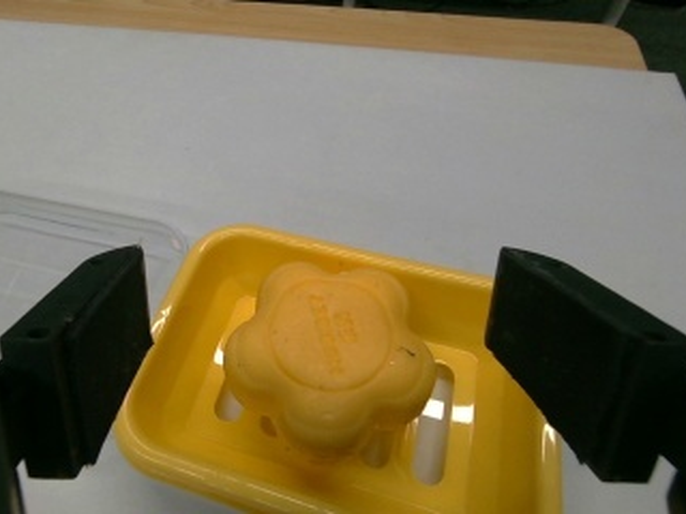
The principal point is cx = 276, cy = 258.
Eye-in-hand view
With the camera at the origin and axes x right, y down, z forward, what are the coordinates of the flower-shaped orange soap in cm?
(1.6, 3.2, 13.3)
